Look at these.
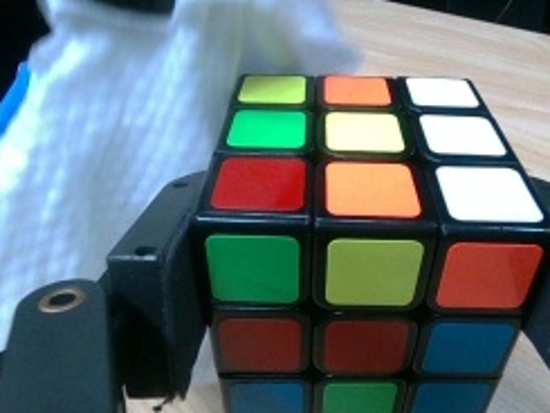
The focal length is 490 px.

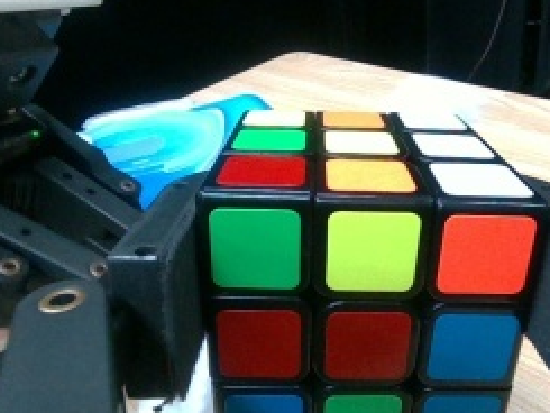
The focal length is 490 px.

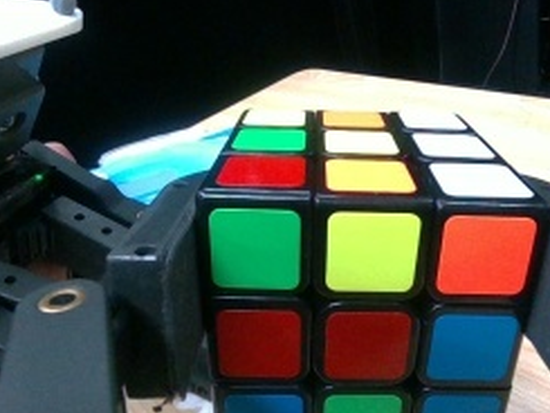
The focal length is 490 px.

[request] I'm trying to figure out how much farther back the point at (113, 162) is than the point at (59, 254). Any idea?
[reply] 19.9 centimeters
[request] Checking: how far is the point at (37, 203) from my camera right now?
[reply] 15.8 centimeters
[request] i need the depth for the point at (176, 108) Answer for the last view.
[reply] 112.2 centimeters
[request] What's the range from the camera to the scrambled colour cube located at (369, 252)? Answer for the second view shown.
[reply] 7.1 centimeters
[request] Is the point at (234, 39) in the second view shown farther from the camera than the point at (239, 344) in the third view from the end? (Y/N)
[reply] Y
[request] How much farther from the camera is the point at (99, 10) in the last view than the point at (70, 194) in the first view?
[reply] 84.1 centimeters
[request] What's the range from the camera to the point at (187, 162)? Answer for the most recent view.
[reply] 34.0 centimeters
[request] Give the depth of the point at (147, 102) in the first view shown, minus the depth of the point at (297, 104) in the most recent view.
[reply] -45.9 centimeters
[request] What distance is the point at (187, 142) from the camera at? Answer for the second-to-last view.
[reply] 32.3 centimeters
